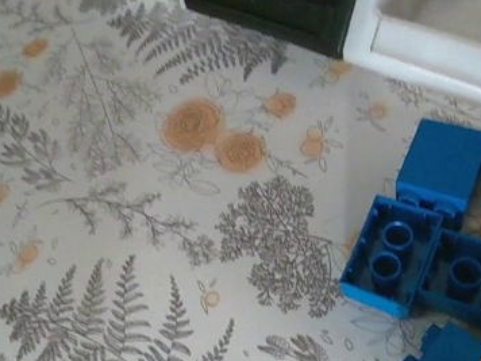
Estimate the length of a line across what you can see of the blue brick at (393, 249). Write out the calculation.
True span ≈ 4.9 cm
Edges: (371, 305), (411, 206)
Span in the image = √((411 − 371)² + (305 − 206)²) = 107 px
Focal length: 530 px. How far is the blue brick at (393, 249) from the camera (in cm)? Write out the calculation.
Depth = focal length × true span ÷ span in the image = 530 × 4.9 ÷ 107 = 24.3 cm
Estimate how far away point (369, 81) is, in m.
0.314
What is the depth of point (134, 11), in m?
0.414
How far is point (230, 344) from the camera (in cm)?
26.1
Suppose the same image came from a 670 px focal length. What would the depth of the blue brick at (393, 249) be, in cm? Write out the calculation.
Depth = focal length × true span ÷ span in the image = 670 × 4.9 ÷ 107 = 30.7 cm
